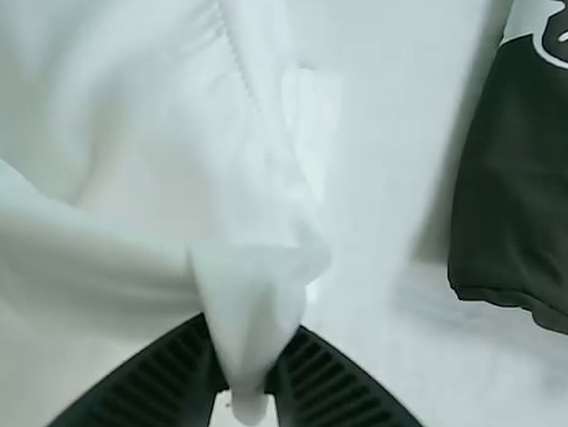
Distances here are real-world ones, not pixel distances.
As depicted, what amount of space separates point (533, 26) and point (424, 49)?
0.040 meters

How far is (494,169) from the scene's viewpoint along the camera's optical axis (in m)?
0.212

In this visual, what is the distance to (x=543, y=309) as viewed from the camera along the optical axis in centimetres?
19.5

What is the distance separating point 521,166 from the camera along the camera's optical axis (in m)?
0.209

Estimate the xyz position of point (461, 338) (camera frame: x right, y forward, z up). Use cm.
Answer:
(7.2, 22.6, -5.1)

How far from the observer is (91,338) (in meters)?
0.206

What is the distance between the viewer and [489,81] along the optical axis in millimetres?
226

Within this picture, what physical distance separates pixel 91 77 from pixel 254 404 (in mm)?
130

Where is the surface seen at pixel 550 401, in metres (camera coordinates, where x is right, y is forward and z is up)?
(0.109, 0.229, -0.077)

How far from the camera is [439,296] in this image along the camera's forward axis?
0.741ft

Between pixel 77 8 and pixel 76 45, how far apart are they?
13 millimetres

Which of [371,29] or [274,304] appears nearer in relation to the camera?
[274,304]

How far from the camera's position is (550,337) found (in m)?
0.231

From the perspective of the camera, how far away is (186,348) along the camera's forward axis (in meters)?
0.116

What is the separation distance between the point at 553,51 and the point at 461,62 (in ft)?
0.111

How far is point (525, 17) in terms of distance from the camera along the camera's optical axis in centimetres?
22.0

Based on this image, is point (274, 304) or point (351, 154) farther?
point (351, 154)

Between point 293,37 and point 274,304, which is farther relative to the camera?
point 293,37

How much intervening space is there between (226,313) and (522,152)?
13.9 cm

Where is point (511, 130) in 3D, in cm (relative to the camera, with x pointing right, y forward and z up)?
(8.6, 21.5, 3.1)

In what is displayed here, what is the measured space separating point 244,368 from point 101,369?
10.9cm
